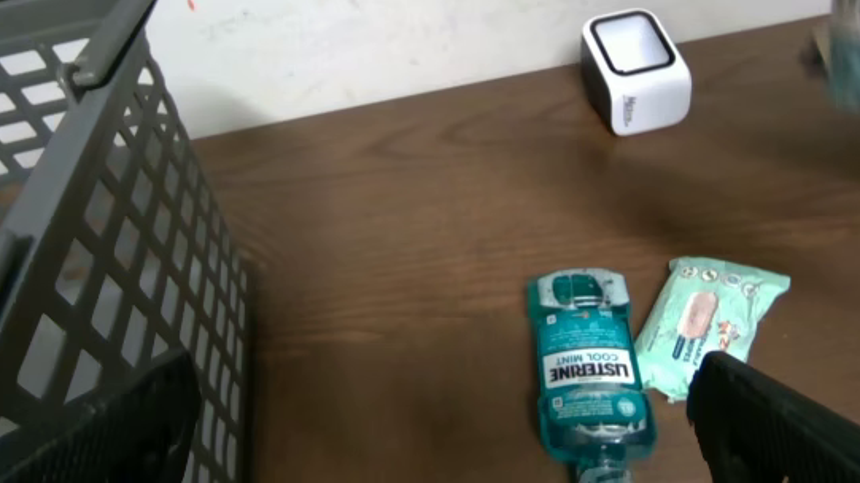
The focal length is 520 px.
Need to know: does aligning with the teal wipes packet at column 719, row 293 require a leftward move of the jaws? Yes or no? no
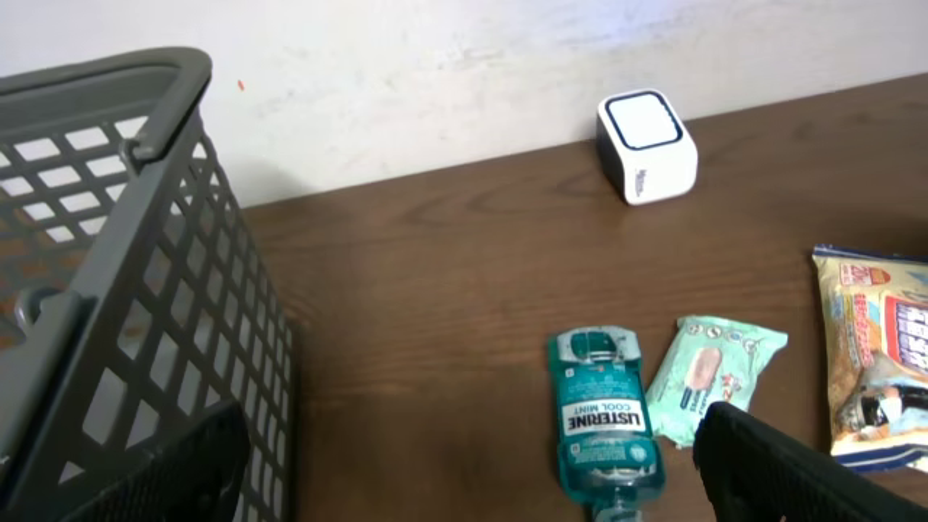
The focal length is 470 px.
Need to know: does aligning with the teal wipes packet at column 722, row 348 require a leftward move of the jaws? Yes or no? no
